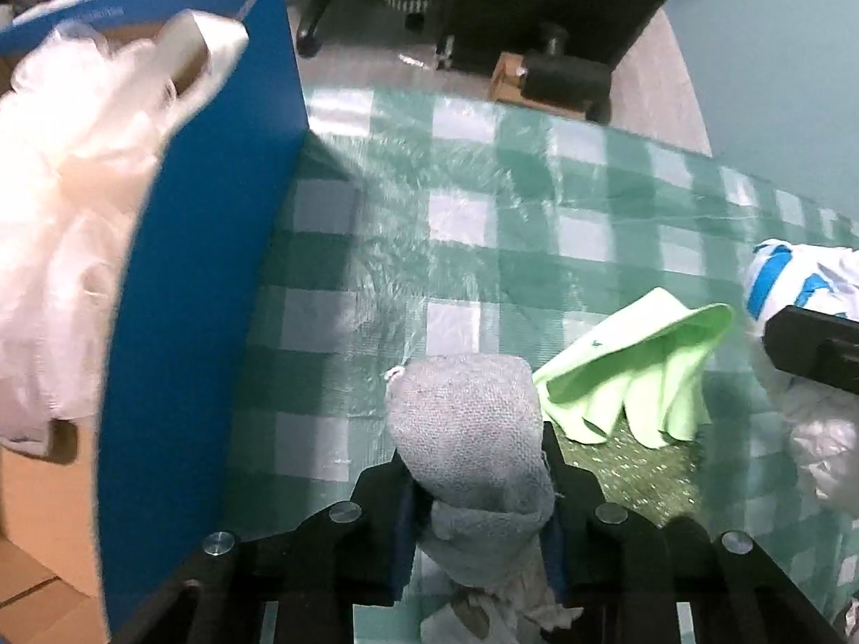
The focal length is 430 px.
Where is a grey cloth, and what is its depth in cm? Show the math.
Position in the image: (463, 419)
Endpoints: (417, 482), (542, 454)
Span in pixels = √((542 − 417)² + (482 − 454)²) = 128 px
Real span ≈ 2.9 cm
Distance from the camera = focal length × real span / span in pixels = 430 × 2.9 / 128 = 9.7 cm
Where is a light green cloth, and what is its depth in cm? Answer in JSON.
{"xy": [644, 357], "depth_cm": 20.0}
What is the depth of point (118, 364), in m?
0.078
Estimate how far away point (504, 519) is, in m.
0.081
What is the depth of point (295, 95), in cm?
16.8
